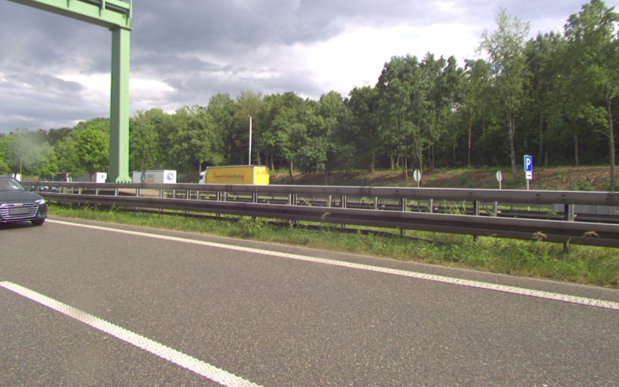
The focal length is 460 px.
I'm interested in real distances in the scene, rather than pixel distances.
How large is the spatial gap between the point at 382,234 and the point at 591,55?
3819cm

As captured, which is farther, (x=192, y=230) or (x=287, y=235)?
(x=192, y=230)

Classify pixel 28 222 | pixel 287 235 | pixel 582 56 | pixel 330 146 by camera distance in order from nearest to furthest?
pixel 287 235 → pixel 28 222 → pixel 582 56 → pixel 330 146

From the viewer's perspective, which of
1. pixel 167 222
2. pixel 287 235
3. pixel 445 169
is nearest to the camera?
pixel 287 235

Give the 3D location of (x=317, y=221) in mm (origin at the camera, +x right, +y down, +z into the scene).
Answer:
(143, 553, 9554)

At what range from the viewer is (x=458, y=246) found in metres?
7.91

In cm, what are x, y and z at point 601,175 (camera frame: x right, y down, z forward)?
(2487, -153, 4079)

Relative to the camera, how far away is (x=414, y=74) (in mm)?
55229

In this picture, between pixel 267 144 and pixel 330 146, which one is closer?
pixel 330 146

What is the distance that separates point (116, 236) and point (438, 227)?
706cm

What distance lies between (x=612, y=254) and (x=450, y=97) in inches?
2265

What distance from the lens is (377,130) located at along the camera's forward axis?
65.3 meters

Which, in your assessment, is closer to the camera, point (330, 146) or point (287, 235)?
point (287, 235)

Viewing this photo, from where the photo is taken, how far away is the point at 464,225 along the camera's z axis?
25.0ft

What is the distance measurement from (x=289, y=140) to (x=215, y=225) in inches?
2083

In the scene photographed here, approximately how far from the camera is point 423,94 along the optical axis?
54.6 m

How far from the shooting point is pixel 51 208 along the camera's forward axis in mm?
17471

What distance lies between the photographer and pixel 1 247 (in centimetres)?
896

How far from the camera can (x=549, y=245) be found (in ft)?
24.0

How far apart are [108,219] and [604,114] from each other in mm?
46568

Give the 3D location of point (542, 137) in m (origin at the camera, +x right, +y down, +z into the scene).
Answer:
(27.11, -6.34, 55.03)

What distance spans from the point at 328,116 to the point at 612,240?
5612cm

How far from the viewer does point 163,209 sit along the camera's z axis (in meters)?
12.9
